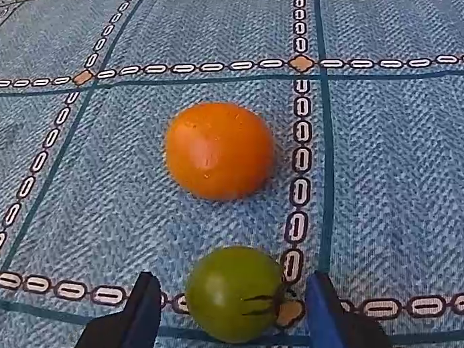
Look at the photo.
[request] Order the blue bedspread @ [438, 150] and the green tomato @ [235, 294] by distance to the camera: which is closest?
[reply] the green tomato
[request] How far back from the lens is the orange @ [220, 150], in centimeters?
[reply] ~14.6 cm
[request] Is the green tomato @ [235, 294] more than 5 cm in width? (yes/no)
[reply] no
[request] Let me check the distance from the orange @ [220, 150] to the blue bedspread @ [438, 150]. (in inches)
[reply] ~3.7 in
